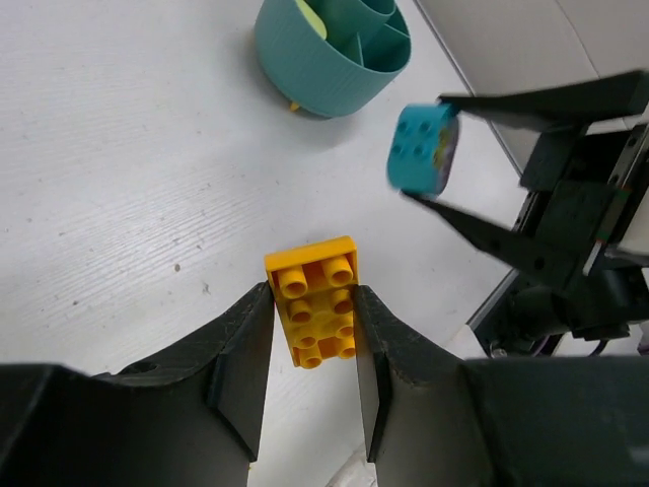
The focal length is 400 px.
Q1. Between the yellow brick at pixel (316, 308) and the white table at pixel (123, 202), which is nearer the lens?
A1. The yellow brick.

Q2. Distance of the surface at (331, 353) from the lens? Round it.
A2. Around 7 inches.

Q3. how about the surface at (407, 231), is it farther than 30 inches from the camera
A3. No.

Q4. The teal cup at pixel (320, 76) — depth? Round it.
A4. Around 14 inches.

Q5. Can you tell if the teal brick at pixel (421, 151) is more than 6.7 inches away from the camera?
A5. Yes.

